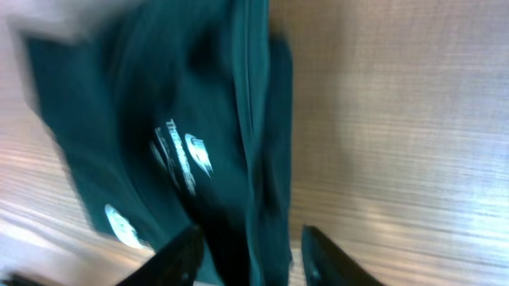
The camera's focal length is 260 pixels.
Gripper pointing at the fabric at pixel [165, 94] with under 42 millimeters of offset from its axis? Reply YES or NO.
NO

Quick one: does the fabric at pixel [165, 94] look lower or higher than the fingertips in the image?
higher

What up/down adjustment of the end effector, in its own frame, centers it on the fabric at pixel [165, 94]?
35 millimeters up

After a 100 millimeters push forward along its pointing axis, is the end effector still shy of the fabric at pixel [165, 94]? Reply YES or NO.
NO

